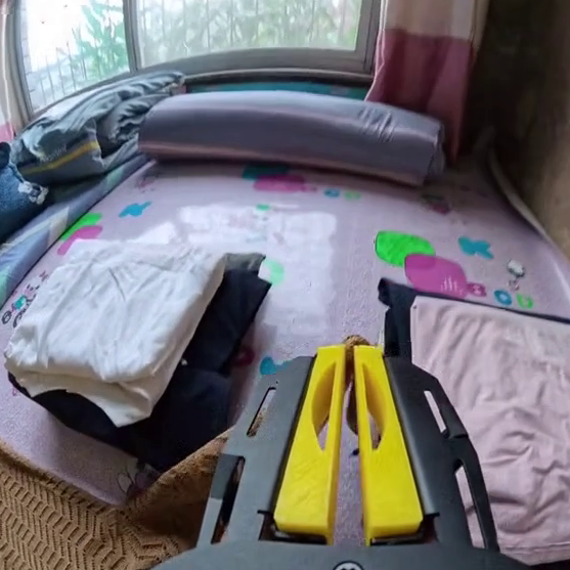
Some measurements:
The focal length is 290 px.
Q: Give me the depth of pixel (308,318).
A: Roughly 530 millimeters.
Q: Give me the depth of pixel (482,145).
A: Roughly 1078 millimeters.
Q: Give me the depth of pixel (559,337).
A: Roughly 298 millimeters.
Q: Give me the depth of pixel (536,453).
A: Roughly 169 millimeters.
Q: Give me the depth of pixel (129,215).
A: Roughly 854 millimeters.
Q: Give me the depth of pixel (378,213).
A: Roughly 781 millimeters.
